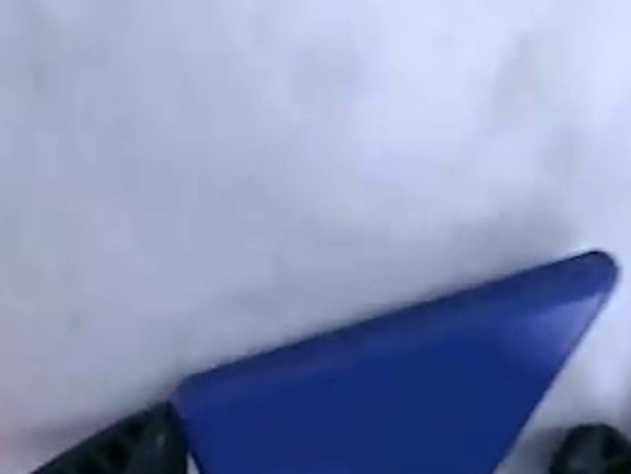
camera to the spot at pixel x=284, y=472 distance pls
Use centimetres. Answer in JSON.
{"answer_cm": 11.0}

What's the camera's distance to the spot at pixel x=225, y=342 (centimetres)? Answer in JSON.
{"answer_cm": 10.9}

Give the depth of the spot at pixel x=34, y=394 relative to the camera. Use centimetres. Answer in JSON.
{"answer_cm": 11.1}

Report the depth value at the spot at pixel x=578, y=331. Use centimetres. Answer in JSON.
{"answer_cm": 10.3}

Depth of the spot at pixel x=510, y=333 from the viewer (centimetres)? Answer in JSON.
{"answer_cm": 10.3}

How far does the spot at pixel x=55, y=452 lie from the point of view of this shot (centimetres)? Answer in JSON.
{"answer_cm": 11.4}

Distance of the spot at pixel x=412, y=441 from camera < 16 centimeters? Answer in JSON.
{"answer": true}

